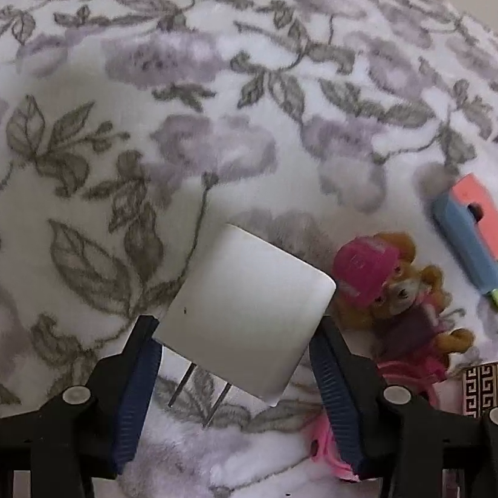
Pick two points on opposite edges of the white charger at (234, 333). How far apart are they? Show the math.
Actual span ≈ 4.1 cm
Edges: (173, 301), (296, 365)
Span in the image = sqrt((296 - 173)^2 + (365 - 301)^2) = 139 px
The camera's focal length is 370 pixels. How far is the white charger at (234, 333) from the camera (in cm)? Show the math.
Distance from the camera = focal length * actual span / span in the image = 370 * 4.1 / 139 = 10.9 cm
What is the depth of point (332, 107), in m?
0.220
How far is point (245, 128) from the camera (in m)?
0.206
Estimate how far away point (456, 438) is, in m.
0.064
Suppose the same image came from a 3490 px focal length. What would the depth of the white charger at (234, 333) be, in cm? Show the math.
Distance from the camera = focal length * actual span / span in the image = 3490 * 4.1 / 139 = 102.9 cm
